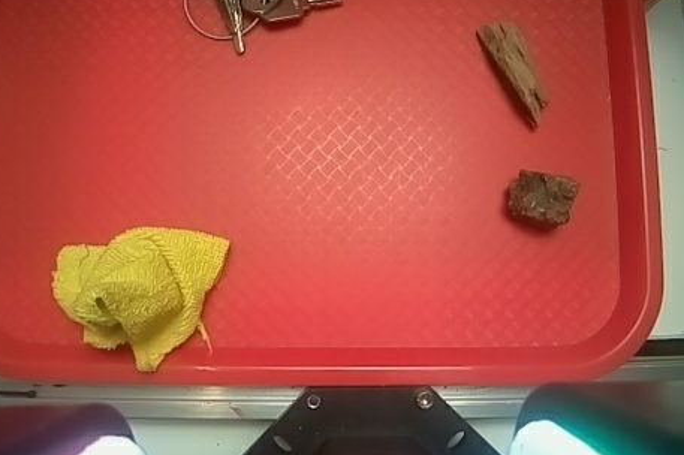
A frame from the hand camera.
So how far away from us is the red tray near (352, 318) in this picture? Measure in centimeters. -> 28.6
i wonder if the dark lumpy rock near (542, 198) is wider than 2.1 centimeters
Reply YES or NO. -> YES.
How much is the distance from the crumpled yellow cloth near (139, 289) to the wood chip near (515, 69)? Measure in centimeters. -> 24.5
